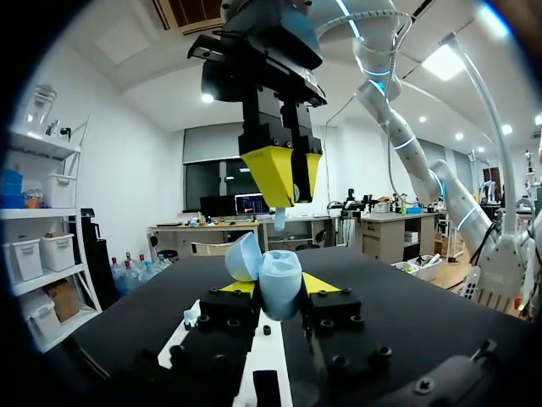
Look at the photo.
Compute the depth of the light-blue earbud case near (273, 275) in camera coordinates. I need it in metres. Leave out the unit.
0.09

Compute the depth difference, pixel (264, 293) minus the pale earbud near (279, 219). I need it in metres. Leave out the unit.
-0.03

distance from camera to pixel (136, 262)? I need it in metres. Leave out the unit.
1.35

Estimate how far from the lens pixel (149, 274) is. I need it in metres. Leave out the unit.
1.22

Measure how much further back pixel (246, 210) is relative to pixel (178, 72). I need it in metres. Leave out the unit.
1.42

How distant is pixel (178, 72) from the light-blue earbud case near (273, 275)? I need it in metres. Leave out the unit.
2.23

